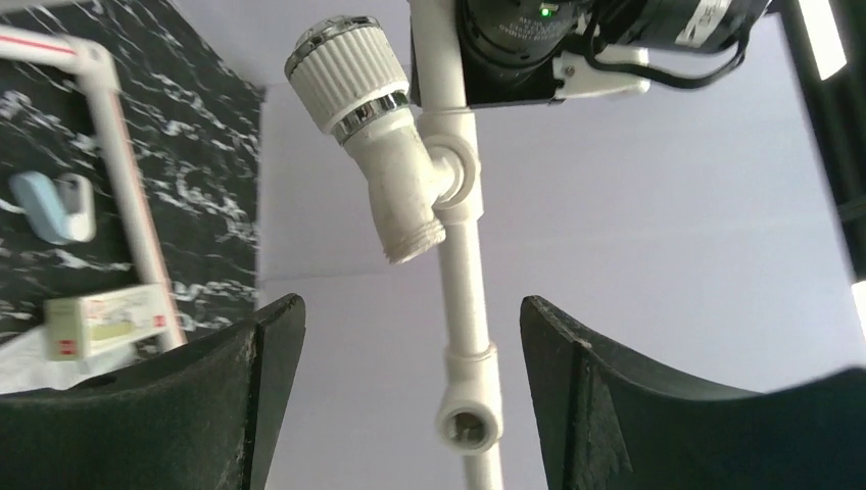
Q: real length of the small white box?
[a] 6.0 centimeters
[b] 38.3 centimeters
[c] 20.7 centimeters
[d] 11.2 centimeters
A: [d]
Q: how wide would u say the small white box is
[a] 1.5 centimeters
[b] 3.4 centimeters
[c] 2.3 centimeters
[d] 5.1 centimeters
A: [d]
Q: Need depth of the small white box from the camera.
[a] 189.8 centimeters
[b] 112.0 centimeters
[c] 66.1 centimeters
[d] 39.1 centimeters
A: [d]
